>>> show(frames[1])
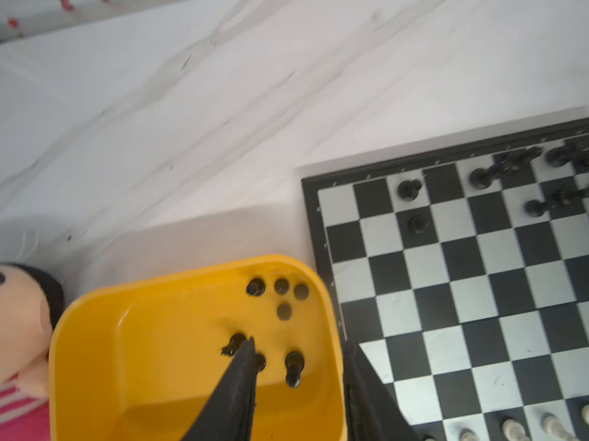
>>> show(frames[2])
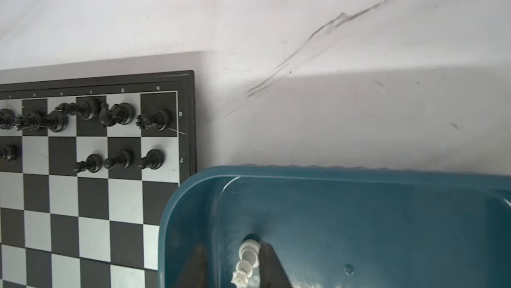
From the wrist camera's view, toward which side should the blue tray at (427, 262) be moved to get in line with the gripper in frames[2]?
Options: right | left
left
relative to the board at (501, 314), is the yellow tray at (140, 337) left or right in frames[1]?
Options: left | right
left
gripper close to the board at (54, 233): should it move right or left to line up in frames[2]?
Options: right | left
left
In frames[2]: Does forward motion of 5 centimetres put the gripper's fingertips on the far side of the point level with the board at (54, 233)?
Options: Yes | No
No
